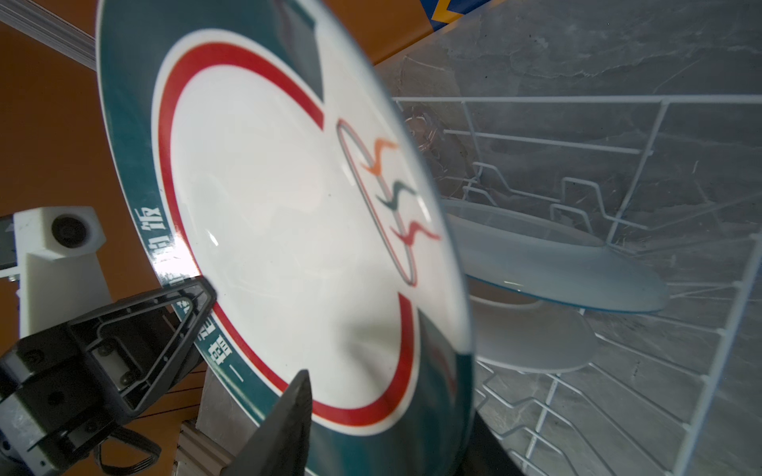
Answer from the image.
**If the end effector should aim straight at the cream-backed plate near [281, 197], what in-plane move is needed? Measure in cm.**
3.1 cm to the left, 5.5 cm up

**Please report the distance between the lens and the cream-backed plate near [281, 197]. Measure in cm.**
9.5 cm

